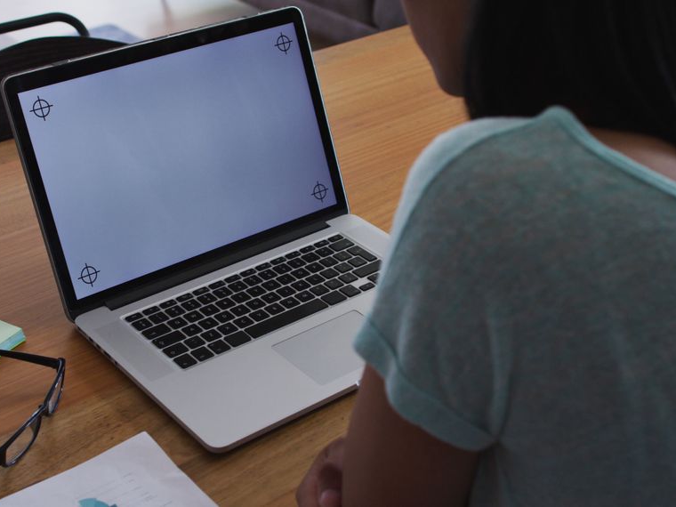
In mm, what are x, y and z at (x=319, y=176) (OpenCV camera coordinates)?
(-23, -96, 1138)

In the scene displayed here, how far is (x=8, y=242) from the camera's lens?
3.78 ft

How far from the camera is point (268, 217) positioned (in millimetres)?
1092

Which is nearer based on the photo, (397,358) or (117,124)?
(397,358)

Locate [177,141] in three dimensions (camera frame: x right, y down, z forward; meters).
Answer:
(-0.19, -0.13, 1.04)

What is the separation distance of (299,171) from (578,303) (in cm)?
68

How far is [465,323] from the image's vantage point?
489mm

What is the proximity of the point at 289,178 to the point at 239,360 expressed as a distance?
29 cm

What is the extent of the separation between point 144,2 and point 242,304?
4055mm

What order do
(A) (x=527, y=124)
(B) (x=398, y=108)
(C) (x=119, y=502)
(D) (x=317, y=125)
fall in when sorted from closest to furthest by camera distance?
(A) (x=527, y=124) → (C) (x=119, y=502) → (D) (x=317, y=125) → (B) (x=398, y=108)

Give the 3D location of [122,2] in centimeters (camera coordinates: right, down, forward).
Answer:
(-113, -132, 470)

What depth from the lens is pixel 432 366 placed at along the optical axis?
51 cm

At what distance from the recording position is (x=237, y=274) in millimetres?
1036

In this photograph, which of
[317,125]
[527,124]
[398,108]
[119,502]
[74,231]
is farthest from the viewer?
[398,108]

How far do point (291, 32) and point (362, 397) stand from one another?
654mm

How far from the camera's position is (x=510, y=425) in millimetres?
518

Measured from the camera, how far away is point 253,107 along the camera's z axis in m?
1.09

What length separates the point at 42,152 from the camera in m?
0.95

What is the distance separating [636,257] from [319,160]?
2.27 ft

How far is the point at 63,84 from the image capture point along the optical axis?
3.17 feet

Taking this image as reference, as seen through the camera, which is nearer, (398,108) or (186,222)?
(186,222)

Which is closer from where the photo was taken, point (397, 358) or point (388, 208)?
point (397, 358)

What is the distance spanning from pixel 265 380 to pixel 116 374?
163 mm
